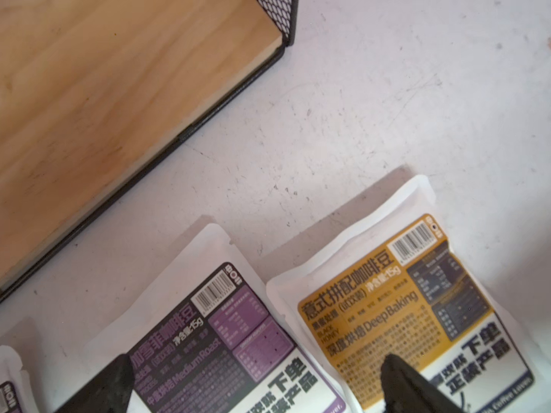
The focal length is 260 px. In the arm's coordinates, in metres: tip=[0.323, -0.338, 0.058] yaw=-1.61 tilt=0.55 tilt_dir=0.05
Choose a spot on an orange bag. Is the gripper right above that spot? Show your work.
Orange bag: pixel (414, 308)
Spot straight below the gripper: (258, 335)
Error right in the image ~ 0.078 m
Error up in the image ~ 0.014 m
Image right, in the arm's axes = (cos(yaw), sin(yaw)) = (cos(-1.61), sin(-1.61)) = (-0.039, -0.999)
Image up, in the arm's axes = (-sin(yaw), cos(yaw)) = (0.999, -0.039)
Move = error right * image right + error up * image up = 0.078 * (-0.039, -0.999) + 0.014 * (0.999, -0.039) = (0.011, -0.078) m
Target = tip + move = (0.323, -0.338) + (0.011, -0.078) = (0.334, -0.416) m
Length of the move = sqrt(0.011**2 + (-0.078)**2) = 0.079 m
Lined up (within 0.02 m)? 0.079 >= 0.02, so no
